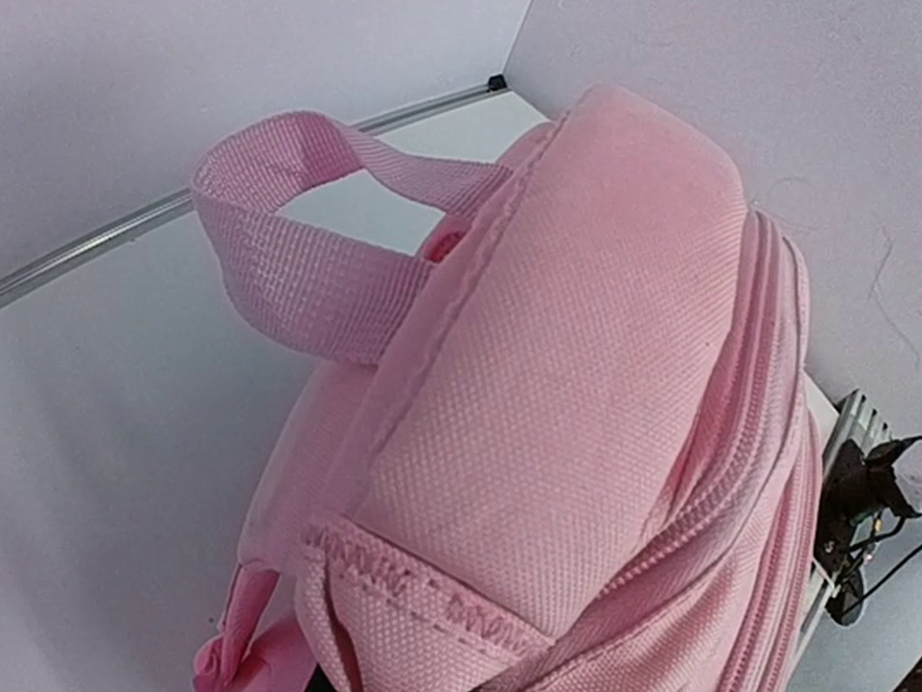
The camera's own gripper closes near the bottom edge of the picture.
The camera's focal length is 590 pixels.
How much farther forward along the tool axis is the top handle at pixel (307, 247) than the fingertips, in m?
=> 0.048 m
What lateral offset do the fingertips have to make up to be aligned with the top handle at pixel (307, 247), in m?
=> left by 0.016 m
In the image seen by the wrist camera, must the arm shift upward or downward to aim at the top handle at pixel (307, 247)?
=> up
